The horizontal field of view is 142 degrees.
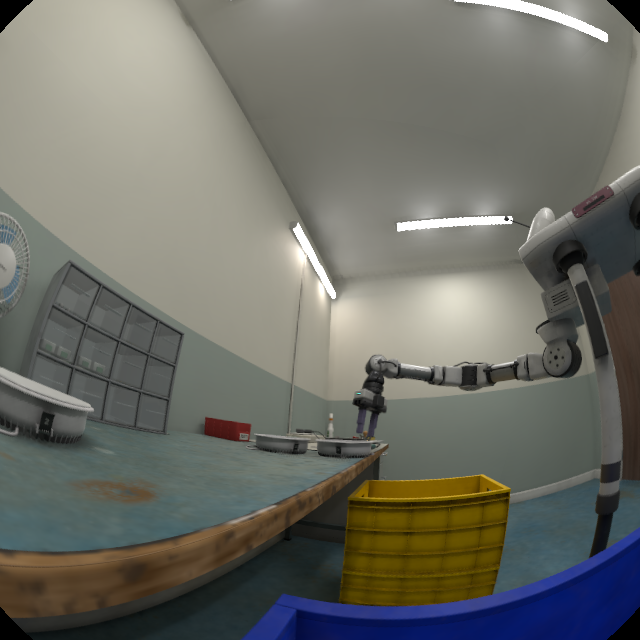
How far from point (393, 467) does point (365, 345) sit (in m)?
1.277

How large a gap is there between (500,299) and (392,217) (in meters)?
1.528

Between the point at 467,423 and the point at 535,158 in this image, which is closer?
the point at 535,158

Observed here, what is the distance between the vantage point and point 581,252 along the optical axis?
37.4cm

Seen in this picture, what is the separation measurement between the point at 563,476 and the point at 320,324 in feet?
10.005

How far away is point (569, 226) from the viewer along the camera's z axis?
0.369 metres

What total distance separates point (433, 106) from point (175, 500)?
201.3 cm

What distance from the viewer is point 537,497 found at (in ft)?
4.621

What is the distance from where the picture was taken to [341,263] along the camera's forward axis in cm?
285.2

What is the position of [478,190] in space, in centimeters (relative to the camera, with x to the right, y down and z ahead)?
(133.7, -109.2, 171.0)

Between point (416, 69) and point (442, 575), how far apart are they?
2446 mm

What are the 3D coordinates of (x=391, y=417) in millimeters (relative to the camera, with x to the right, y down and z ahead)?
(682, 930, 2289)

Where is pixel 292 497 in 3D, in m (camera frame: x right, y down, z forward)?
(-0.026, 0.167, 0.204)

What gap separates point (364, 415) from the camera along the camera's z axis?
73.5 centimetres

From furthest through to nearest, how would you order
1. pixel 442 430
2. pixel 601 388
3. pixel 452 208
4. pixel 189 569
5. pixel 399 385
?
pixel 399 385, pixel 442 430, pixel 452 208, pixel 601 388, pixel 189 569

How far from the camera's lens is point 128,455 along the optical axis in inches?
8.66

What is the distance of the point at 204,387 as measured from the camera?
978 mm

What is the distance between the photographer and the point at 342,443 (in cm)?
60.5

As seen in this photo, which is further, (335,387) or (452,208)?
(335,387)

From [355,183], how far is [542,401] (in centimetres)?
269.7

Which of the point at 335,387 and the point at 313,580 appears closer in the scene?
the point at 313,580

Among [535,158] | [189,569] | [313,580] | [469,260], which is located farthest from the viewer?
[469,260]

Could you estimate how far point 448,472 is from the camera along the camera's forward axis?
1.885m
